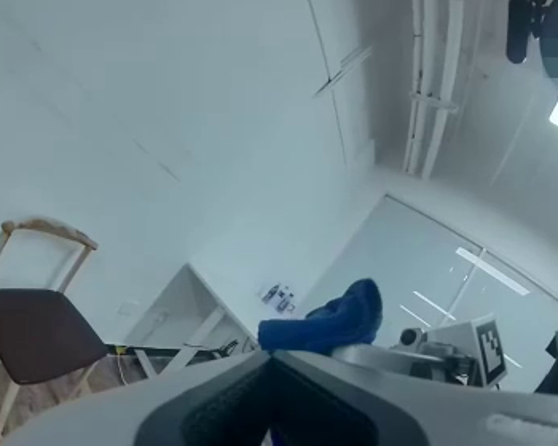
- Tell me the distance from the viewpoint to the point at (x=136, y=265). In meters, please. Leave out the unit.
= 1.06
- Could you tell me how far apart the point at (x=136, y=265) and the point at (x=442, y=282) really are, in meters? Leave out the unit.
= 2.38
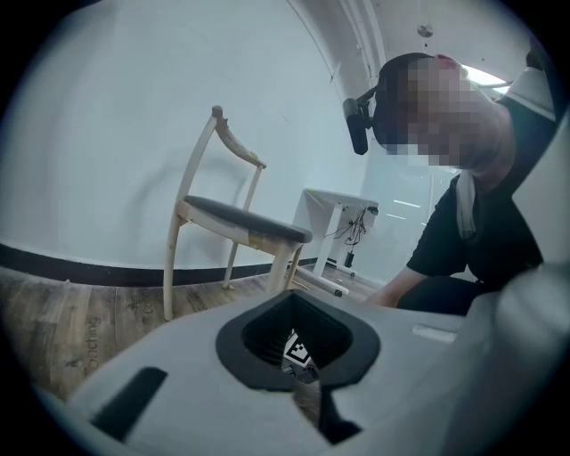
- Tell me the distance from the viewpoint to the point at (x=377, y=172). In meters, please. Leave out the unit.
= 1.91
- Could you tell me how far apart the point at (x=264, y=183) and the point at (x=377, y=172) really are, in meters? Leave out the unit.
= 2.10
